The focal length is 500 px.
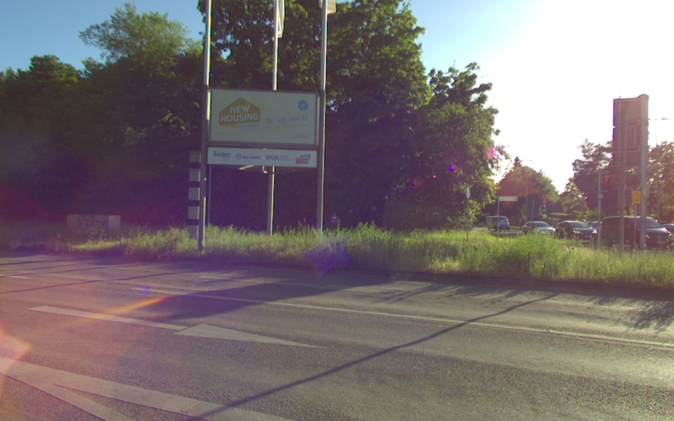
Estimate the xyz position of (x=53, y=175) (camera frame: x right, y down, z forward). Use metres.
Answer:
(-22.60, -2.77, 41.41)

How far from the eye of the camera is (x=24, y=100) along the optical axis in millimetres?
52122

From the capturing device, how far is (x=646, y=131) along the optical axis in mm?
23324

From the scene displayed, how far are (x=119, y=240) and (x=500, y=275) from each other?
13542 mm

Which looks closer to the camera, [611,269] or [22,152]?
[611,269]

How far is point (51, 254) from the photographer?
15549mm

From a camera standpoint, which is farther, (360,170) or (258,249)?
(360,170)

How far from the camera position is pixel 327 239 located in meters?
12.7

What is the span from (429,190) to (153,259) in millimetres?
20933

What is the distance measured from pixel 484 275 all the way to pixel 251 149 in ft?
25.5

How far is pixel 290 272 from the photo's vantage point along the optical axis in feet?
37.4

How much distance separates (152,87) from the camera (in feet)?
127

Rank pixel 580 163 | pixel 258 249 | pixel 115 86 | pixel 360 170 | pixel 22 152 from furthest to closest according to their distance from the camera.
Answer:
pixel 580 163 > pixel 22 152 > pixel 115 86 > pixel 360 170 > pixel 258 249

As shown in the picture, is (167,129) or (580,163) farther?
(580,163)

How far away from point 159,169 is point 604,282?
33.9m

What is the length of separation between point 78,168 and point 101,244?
30.7 metres

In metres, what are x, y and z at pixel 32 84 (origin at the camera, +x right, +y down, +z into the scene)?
(-31.87, -12.91, 54.26)

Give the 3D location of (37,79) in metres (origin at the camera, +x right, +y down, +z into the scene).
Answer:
(-30.86, -13.18, 53.28)

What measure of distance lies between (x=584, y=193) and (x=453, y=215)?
149 feet

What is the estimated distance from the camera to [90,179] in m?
42.0

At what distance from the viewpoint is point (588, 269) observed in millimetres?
9218

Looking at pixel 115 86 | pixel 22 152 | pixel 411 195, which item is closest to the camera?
pixel 411 195

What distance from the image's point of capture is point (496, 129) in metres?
41.0
